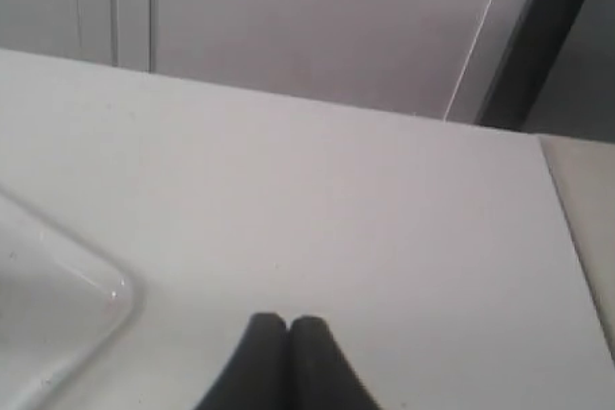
The lateral move that lines the hand up with the tray at 61,343 is 0.15 m to the left.
The fingertips would draw even with the tray at 61,343 after a forward move of 0.29 m.
